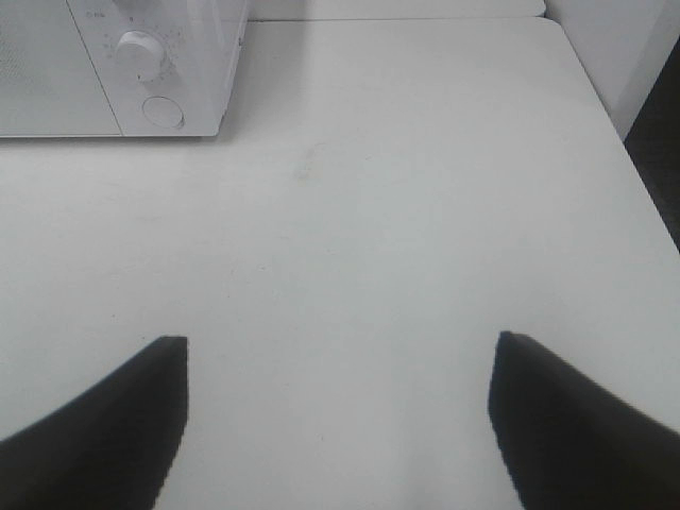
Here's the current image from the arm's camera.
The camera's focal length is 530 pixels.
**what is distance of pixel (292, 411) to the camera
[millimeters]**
About 358 mm

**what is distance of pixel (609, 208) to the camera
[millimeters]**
About 475 mm

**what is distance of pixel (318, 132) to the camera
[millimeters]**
About 543 mm

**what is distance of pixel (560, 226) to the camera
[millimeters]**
About 461 mm

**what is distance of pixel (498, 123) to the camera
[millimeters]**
About 552 mm

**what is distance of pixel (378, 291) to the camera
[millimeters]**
About 418 mm

